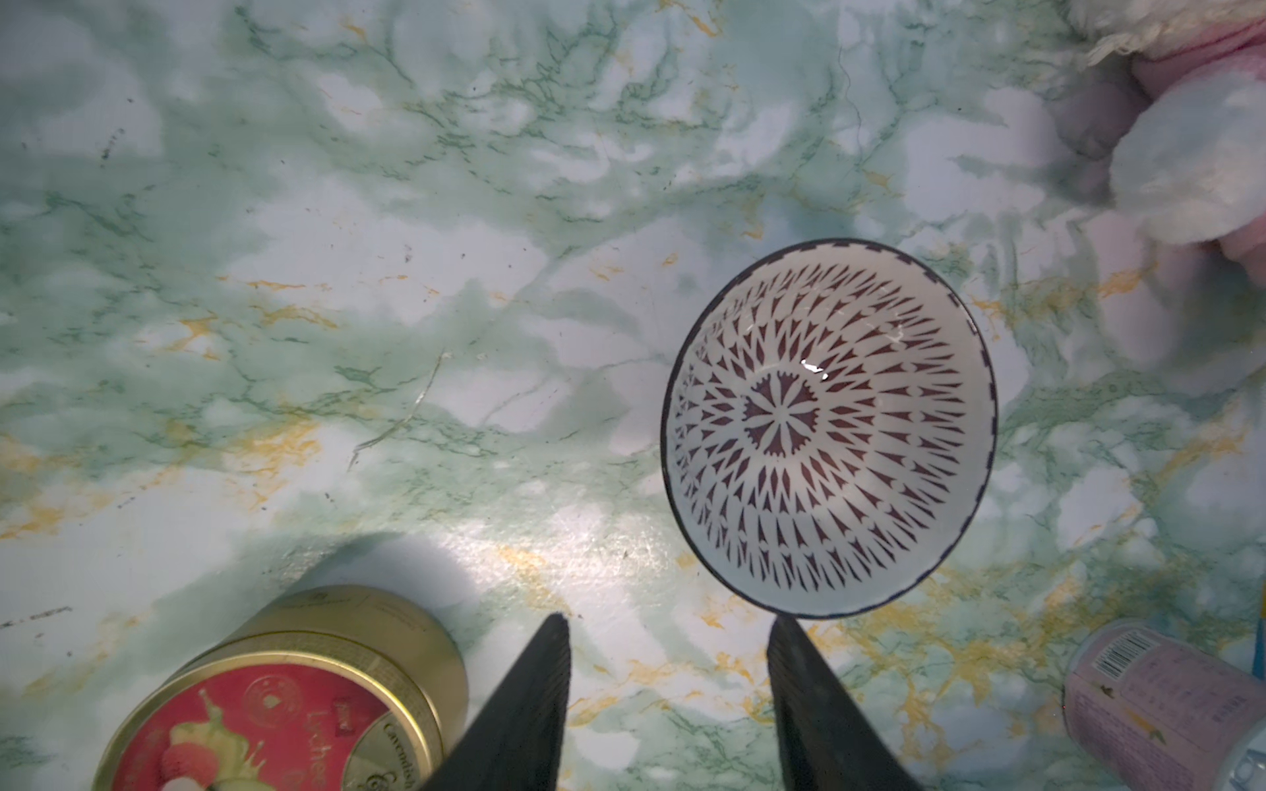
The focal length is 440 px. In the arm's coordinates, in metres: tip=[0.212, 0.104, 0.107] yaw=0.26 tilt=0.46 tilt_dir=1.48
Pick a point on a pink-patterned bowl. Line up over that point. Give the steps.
Pink-patterned bowl: pixel (828, 430)
Spot straight below the gripper: (621, 502)
Error right in the picture: about 0.090 m
Error up in the picture: about 0.030 m
Picture right, in the arm's axes = (cos(yaw), sin(yaw)) = (cos(0.26), sin(0.26)) = (0.966, 0.257)
Picture up, in the arm's axes = (-sin(yaw), cos(yaw)) = (-0.257, 0.966)
Move = error right * picture right + error up * picture up = 0.090 * (0.966, 0.257) + 0.030 * (-0.257, 0.966) = (0.079, 0.052) m
Goal = tip + move = (0.212, 0.104) + (0.079, 0.052) = (0.291, 0.156) m
Distance to move = sqrt(0.079^2 + 0.052^2) = 0.095 m
Lined up before moving (within 0.02 m)? 0.095 >= 0.02, so no
